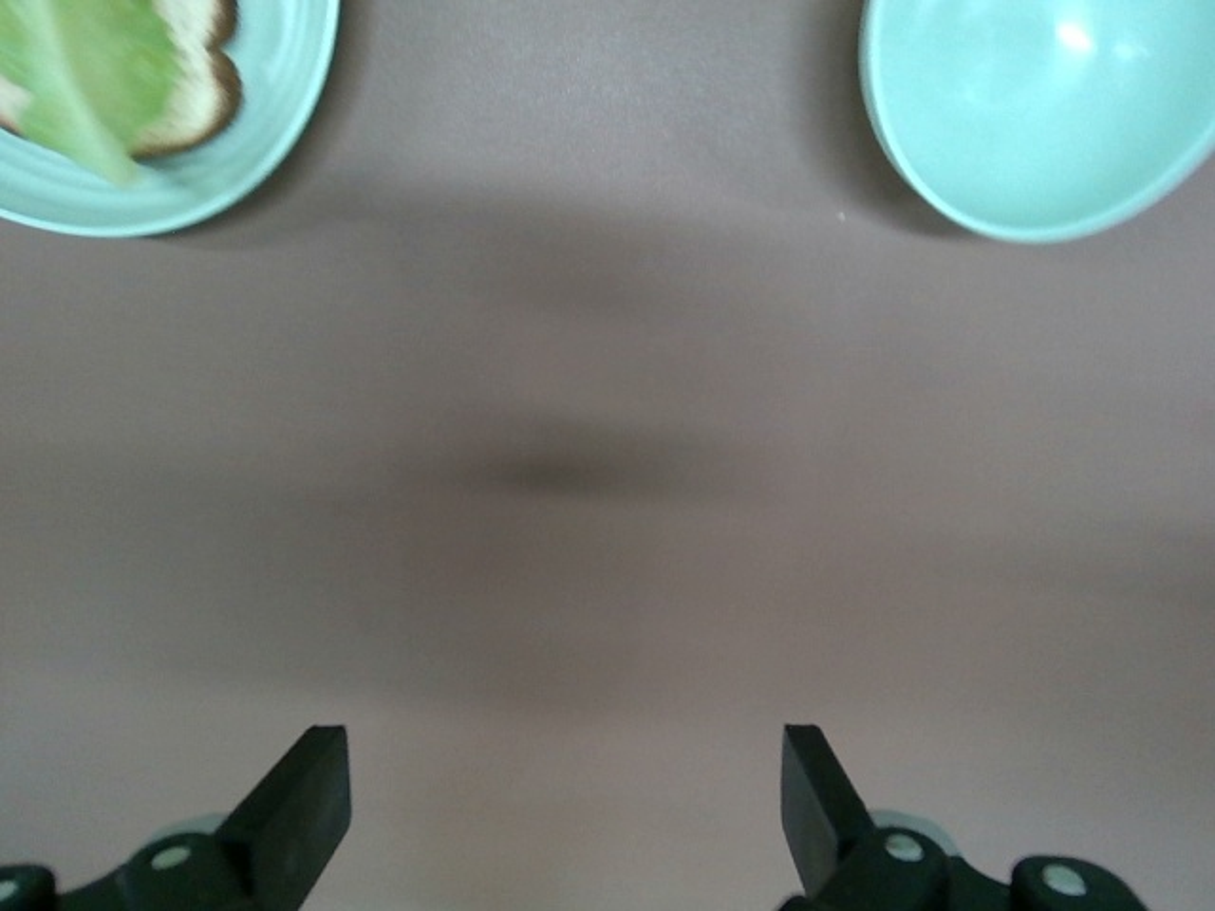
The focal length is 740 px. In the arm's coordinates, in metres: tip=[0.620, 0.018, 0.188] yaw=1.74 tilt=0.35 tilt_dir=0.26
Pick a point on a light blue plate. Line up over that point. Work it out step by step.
Light blue plate: pixel (285, 38)
Where the gripper would land: (575, 420)
Error right in the image ≈ -0.100 m
Error up in the image ≈ 0.155 m
Image right, in the arm's axes = (cos(yaw), sin(yaw)) = (cos(1.74), sin(1.74)) = (-0.168, 0.986)
Image up, in the arm's axes = (-sin(yaw), cos(yaw)) = (-0.986, -0.168)
Move = error right × image right + error up × image up = -0.100 × (-0.168, 0.986) + 0.155 × (-0.986, -0.168) = (-0.136, -0.125) m
Target = tip + move = (0.620, 0.018) + (-0.136, -0.125) = (0.484, -0.107) m
Distance to move = √((-0.136)² + (-0.125)²) = 0.185 m
Lined up to begin with (within 0.02 m)? 0.185 ≥ 0.02, so no
